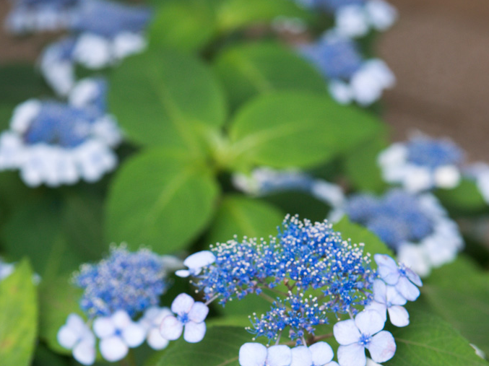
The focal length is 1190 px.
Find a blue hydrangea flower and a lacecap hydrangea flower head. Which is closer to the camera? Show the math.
Blue hydrangea flower: pixel (61, 138), depth ≈ 75.3 cm
Lacecap hydrangea flower head: pixel (307, 305), depth ≈ 44.2 cm
Depths: 44.2 < 75.3
Closer to the camera: lacecap hydrangea flower head
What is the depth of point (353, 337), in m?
0.430
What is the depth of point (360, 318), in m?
0.433
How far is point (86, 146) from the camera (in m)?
0.743
